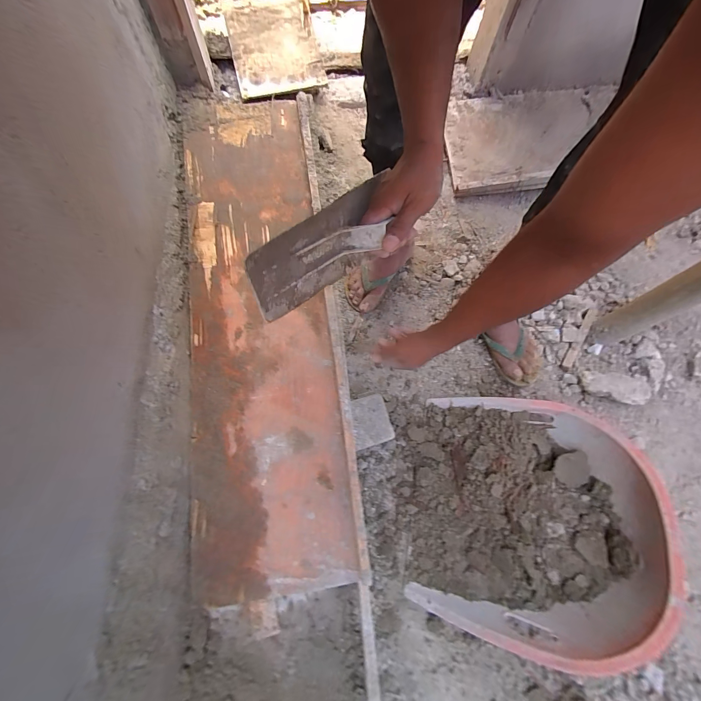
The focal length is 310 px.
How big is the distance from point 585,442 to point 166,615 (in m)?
0.807

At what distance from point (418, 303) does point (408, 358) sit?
301 millimetres

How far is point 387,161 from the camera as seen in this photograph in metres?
0.533

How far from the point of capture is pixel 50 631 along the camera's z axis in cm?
35.8

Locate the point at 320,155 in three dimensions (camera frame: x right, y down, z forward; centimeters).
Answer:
(-8.1, -52.8, 82.7)

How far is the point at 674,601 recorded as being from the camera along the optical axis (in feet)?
1.524

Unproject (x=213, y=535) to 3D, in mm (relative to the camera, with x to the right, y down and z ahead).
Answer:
(-245, 332, 548)

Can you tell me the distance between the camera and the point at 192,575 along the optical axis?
532mm

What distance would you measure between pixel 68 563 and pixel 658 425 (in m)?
1.137

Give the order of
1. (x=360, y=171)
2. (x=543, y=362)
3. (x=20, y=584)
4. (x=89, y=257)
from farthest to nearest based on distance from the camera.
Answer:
(x=360, y=171) > (x=543, y=362) > (x=89, y=257) > (x=20, y=584)

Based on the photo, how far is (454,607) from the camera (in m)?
0.559

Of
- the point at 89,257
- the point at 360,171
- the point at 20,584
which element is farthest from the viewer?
the point at 360,171

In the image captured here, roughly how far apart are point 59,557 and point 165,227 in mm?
592

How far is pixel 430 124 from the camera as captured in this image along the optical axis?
1.175ft

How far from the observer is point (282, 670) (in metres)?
0.508

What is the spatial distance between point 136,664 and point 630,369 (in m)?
1.120

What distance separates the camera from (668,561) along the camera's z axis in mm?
486

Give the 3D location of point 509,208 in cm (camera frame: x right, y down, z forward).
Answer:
(47.5, -42.5, 91.5)

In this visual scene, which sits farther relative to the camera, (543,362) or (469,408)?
(543,362)

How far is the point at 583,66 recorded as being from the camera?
872 mm

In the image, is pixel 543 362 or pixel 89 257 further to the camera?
pixel 543 362

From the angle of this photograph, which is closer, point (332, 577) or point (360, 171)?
point (332, 577)

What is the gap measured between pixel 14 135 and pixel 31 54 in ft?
0.408
